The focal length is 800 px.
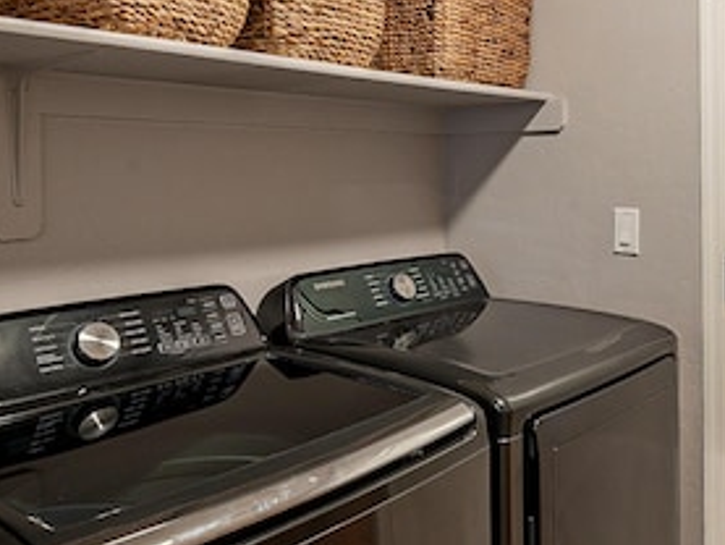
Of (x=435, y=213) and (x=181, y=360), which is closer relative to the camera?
(x=181, y=360)

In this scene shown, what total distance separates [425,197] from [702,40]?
0.90 meters

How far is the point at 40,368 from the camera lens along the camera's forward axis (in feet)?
4.53

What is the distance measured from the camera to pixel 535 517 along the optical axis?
1303mm

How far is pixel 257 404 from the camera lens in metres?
1.29

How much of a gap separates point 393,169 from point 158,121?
27.8 inches

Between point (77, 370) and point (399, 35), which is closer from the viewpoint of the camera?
point (77, 370)

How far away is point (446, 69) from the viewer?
1824 millimetres

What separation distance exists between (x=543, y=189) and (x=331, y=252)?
59 cm

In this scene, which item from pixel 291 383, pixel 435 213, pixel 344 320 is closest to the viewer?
pixel 291 383

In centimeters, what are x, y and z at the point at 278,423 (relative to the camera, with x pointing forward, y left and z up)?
(119, 11, -20)

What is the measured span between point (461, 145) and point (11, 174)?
1.21m

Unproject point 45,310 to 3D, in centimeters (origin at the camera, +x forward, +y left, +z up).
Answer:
(143, 50, -5)

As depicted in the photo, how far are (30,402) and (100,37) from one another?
0.56 m

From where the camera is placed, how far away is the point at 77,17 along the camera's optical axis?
4.19 ft

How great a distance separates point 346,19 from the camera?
1587 mm

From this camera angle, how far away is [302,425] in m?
1.17

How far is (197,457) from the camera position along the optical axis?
3.55ft

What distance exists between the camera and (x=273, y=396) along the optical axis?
1326mm

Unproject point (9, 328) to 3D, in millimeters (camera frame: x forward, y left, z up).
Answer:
(1379, 535, -77)

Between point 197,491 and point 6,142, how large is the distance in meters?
0.86

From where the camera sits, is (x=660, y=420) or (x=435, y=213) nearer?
(x=660, y=420)

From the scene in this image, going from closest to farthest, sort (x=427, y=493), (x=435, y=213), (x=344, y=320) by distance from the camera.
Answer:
(x=427, y=493)
(x=344, y=320)
(x=435, y=213)
